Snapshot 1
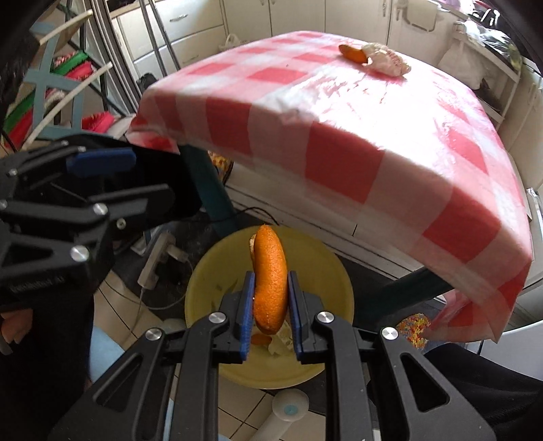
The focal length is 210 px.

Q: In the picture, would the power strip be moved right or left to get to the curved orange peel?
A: Right.
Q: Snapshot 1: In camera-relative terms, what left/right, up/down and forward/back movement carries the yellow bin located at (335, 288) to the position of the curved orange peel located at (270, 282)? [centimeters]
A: 9 centimeters to the left / 5 centimeters up / 15 centimeters back.
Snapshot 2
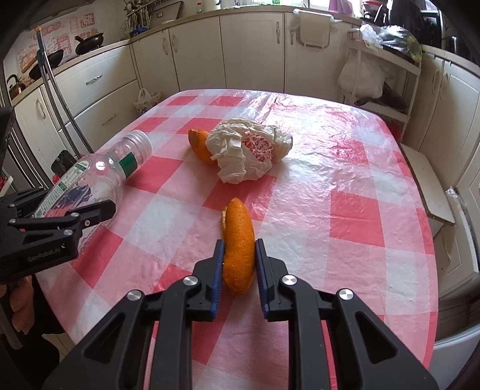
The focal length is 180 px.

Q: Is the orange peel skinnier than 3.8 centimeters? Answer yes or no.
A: Yes.
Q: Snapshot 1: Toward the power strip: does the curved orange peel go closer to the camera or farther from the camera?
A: Farther.
